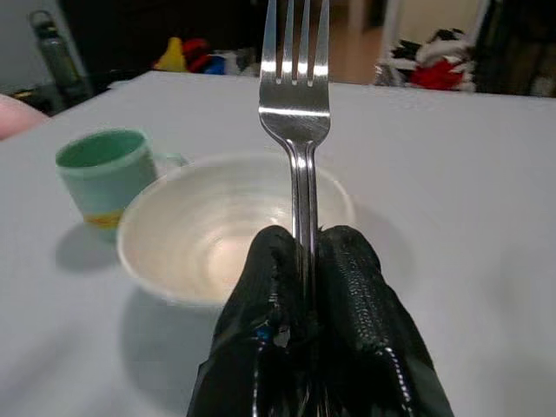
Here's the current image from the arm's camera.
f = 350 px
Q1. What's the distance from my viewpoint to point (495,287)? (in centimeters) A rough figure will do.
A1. 25 centimeters.

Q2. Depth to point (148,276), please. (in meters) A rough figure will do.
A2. 0.21 meters.

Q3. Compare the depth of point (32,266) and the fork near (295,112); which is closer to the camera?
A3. The fork near (295,112).

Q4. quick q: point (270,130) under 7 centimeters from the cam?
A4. Nope.

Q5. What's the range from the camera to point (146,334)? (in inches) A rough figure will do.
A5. 10 inches.

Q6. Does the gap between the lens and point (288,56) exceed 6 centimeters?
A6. Yep.

